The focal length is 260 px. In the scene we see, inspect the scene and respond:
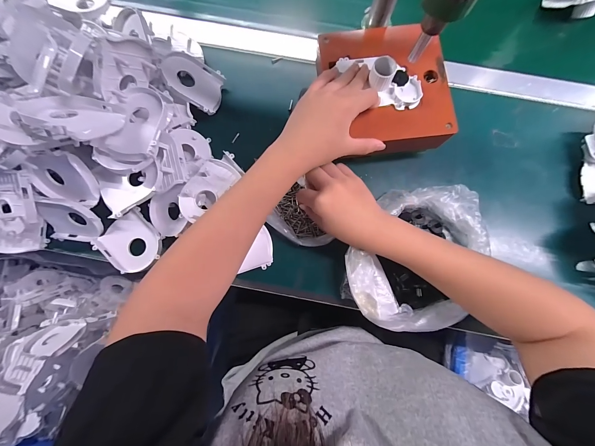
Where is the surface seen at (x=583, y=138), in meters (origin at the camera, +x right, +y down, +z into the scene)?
(0.396, -0.118, 0.355)

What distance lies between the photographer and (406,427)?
210mm

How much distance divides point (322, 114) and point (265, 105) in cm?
16.9

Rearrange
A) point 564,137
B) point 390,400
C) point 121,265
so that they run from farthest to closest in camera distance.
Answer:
point 564,137 > point 121,265 > point 390,400

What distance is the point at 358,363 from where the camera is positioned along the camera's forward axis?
0.957ft

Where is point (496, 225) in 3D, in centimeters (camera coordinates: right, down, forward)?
(27.7, 0.3, 35.6)

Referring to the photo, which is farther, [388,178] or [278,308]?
[278,308]

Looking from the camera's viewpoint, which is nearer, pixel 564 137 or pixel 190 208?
pixel 190 208

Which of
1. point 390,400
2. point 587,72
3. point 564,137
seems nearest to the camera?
point 390,400

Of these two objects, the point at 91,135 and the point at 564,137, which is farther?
the point at 564,137

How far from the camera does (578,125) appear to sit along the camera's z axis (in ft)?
1.201

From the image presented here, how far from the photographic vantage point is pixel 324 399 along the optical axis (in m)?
0.234

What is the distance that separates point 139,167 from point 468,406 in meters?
0.390

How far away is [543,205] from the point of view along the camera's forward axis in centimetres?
36.9

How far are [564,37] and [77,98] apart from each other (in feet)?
2.304

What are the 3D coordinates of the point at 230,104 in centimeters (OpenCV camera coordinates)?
(-9.9, -17.7, 38.2)

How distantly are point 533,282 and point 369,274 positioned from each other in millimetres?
160

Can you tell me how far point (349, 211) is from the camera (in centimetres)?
27.9

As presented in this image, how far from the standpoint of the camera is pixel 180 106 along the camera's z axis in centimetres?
34.9

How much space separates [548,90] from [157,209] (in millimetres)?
592

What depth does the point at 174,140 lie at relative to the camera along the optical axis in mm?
321

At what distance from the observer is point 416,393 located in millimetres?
231

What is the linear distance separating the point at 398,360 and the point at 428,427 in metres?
0.078
